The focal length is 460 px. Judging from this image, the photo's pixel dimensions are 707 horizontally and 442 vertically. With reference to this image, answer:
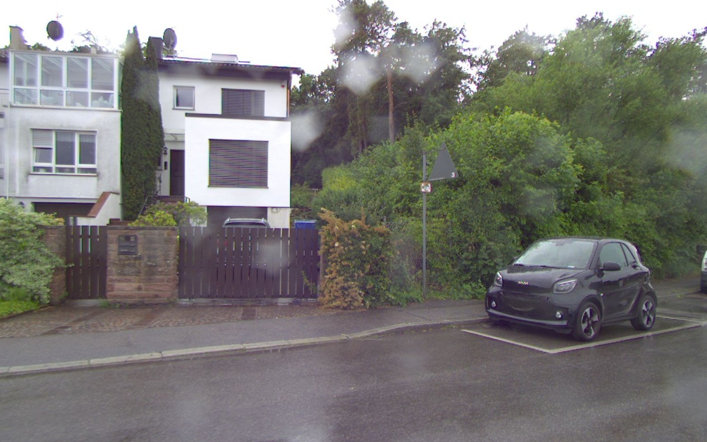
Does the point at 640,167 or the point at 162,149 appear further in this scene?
the point at 162,149

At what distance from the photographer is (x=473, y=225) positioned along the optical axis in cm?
1120

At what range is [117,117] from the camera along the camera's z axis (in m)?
16.7

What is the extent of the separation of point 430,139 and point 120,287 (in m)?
9.94

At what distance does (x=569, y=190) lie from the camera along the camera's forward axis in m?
13.8

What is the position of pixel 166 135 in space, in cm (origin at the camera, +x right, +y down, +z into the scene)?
(-826, -360, 1975)

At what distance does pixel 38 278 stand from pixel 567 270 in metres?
8.95

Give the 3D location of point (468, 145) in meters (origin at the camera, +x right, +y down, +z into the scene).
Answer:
(3.06, -1.95, 12.65)

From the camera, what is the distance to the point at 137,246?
8468 mm

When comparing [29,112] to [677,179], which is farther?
[677,179]

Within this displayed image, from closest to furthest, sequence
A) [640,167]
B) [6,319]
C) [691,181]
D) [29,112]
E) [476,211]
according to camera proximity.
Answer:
[6,319] < [476,211] < [29,112] < [640,167] < [691,181]

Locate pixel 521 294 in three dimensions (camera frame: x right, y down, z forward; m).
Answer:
(2.67, 1.14, 7.54)

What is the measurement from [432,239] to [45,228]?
8.95 m

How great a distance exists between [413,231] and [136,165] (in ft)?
38.4

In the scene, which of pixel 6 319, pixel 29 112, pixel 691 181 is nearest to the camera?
pixel 6 319

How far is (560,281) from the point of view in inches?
286

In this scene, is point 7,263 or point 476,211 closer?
point 7,263

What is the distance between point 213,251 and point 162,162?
12.5 meters

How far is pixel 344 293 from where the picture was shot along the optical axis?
27.9ft

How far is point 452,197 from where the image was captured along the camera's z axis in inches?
456

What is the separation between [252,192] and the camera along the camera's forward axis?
58.0 feet

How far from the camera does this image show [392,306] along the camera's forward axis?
8.78m

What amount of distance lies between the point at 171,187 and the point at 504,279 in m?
16.2
